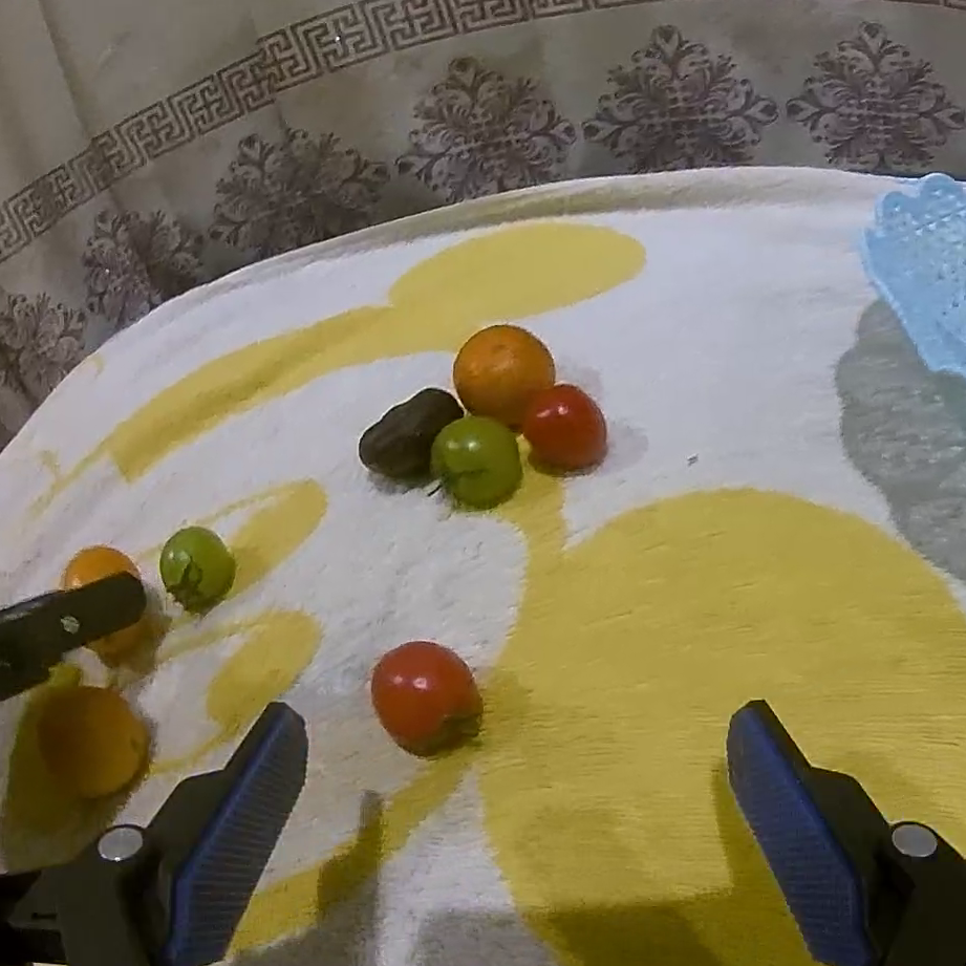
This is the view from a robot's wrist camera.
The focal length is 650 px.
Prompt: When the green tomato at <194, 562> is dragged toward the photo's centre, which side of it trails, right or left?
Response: Left

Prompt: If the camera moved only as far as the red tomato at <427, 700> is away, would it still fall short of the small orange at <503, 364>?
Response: Yes

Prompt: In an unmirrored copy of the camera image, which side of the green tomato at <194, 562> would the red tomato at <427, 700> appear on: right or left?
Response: Right

